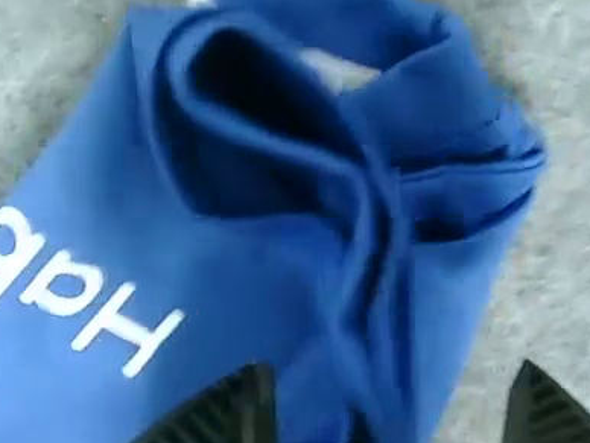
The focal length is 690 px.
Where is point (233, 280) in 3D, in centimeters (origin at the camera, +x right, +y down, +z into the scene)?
(-1.4, 1.3, 15.2)

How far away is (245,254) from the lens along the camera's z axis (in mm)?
151

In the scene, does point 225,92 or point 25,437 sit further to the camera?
point 25,437

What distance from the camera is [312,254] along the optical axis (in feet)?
0.478

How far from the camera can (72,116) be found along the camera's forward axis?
147 mm

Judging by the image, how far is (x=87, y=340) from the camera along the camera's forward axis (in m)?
0.154

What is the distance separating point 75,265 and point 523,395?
97 mm

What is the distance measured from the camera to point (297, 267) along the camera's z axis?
0.489 feet

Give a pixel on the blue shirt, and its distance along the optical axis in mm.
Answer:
(244,251), 151 mm

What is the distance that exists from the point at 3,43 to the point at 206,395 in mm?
96

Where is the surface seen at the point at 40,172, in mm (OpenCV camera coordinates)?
(-53, -10, 147)

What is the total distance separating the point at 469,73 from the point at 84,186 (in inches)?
3.19

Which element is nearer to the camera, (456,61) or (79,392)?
(456,61)

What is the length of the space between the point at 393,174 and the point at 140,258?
0.058m

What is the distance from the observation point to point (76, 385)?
0.508 feet

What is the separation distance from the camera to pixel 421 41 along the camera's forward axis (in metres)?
0.128

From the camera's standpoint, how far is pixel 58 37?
0.159 metres

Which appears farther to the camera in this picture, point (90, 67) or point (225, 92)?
point (90, 67)
